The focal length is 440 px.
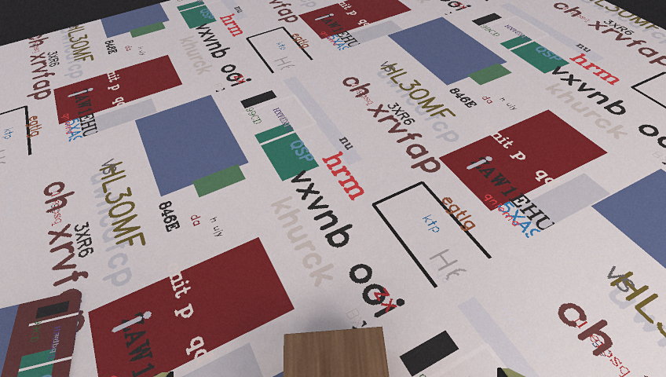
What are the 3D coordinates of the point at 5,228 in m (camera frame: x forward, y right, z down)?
(0.314, -0.235, 0.028)

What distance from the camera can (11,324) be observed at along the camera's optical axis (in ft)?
0.865

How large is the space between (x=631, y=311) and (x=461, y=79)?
23.2cm

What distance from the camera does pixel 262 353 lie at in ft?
0.805

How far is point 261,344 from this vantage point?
0.816 feet

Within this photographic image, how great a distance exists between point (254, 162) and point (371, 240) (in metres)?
0.116

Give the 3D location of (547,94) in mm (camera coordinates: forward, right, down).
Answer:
(379, 185, -81)

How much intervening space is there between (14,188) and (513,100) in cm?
41.0

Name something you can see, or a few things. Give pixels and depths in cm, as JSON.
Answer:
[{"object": "card", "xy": [39, 336], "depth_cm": 25.8}]

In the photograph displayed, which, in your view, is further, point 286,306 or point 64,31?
point 64,31

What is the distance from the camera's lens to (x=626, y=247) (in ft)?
0.910

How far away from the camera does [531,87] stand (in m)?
0.387

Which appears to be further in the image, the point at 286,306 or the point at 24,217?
the point at 24,217

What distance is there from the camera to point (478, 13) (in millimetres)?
474

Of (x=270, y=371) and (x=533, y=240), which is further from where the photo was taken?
(x=533, y=240)

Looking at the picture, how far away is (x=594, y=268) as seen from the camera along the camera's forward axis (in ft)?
0.883

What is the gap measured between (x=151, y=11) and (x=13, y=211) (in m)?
0.297

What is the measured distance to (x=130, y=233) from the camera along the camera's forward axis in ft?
1.000
